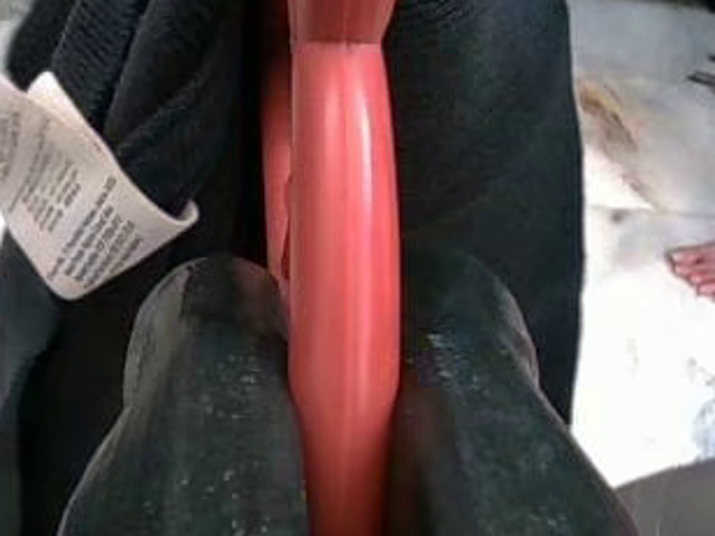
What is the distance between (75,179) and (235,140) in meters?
0.024

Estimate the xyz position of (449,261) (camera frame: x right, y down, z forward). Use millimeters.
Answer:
(8, -1, 83)

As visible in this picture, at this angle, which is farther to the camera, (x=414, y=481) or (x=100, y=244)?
(x=100, y=244)

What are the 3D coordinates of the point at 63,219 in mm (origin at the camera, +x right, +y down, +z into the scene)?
(-39, -6, 120)

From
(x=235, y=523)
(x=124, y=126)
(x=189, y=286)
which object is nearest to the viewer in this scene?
(x=235, y=523)

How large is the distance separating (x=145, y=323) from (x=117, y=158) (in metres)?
0.036

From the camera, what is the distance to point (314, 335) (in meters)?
0.068

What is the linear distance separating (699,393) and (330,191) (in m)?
1.195

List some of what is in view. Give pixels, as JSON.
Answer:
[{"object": "red hanger", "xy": [354, 147]}]

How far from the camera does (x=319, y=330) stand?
0.068 m

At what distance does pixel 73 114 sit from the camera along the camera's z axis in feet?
0.373

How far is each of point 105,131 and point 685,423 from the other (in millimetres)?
1132

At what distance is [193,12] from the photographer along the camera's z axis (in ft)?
0.310

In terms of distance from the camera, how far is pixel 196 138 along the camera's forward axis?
0.103 m

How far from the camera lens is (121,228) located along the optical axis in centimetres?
11.7

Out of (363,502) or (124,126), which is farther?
(124,126)

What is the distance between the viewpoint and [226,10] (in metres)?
0.095

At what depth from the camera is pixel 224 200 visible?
4.44 inches
